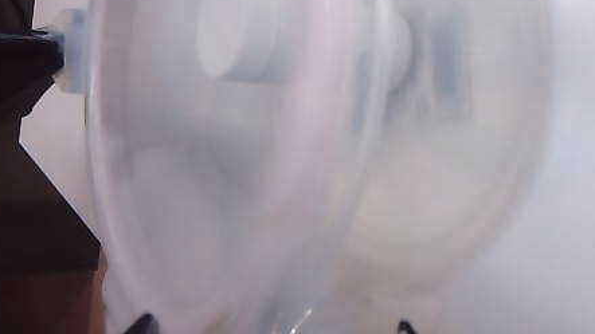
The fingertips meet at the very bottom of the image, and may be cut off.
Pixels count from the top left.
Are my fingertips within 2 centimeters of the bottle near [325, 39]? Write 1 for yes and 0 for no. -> 0
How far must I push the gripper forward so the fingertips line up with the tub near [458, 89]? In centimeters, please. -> 11.0 centimeters or so.
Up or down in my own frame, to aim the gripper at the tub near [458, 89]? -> Move down.
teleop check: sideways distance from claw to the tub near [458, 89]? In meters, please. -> Probably 0.049 meters right.
